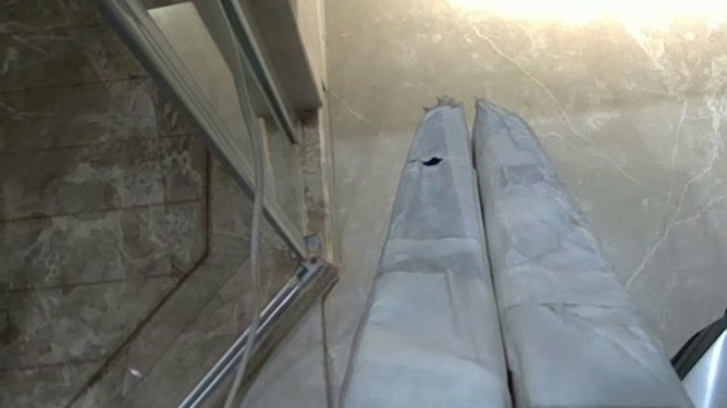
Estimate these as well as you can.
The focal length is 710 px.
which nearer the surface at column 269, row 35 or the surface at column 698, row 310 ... surface at column 269, row 35
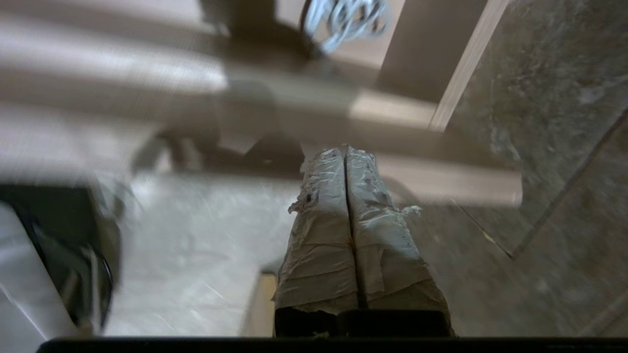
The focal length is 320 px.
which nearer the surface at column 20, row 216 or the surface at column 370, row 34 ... surface at column 370, row 34
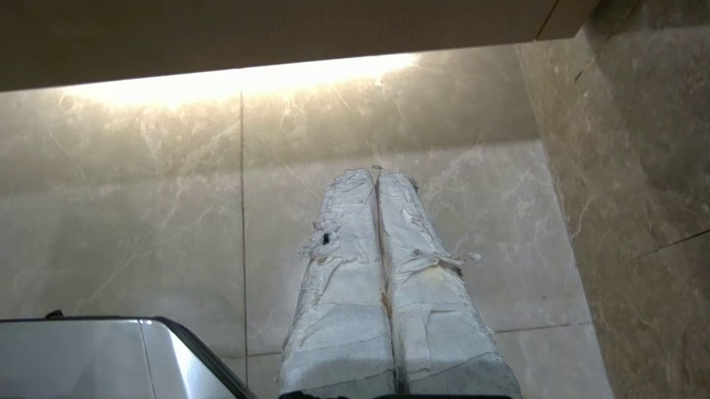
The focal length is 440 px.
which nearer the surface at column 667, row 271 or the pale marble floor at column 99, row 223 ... surface at column 667, row 271
